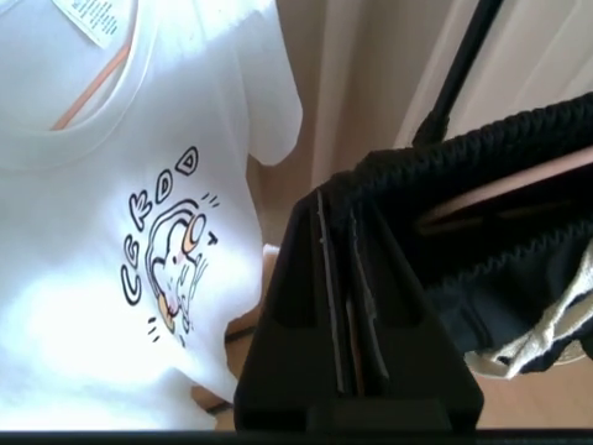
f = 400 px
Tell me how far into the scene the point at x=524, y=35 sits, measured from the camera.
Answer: Around 75.5 centimeters
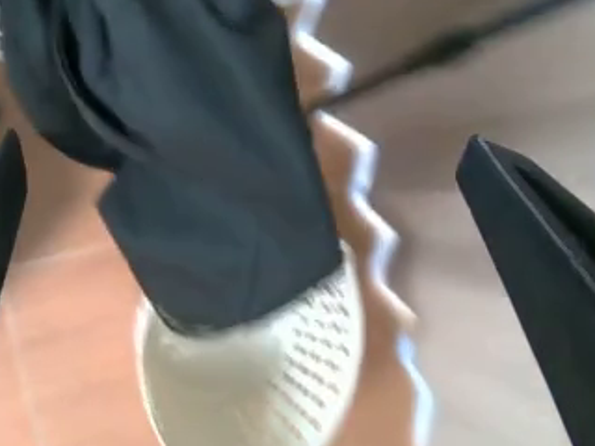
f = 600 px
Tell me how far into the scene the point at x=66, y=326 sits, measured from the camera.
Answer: Around 116.8 centimeters
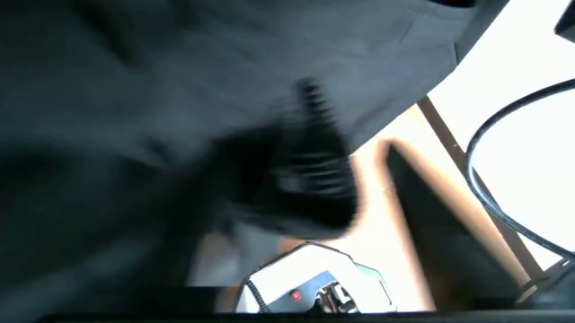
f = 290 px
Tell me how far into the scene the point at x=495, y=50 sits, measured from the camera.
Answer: Around 99.5 centimeters
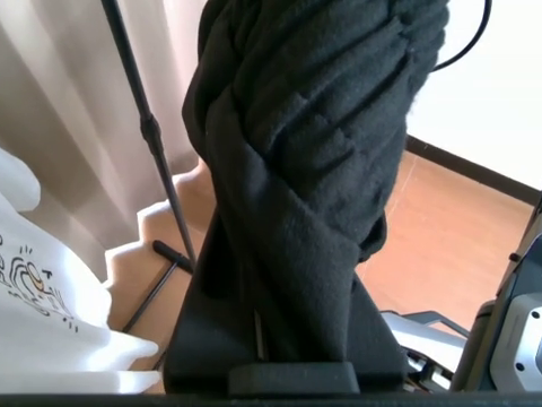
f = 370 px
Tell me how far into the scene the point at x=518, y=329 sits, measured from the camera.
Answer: Around 41.1 centimeters
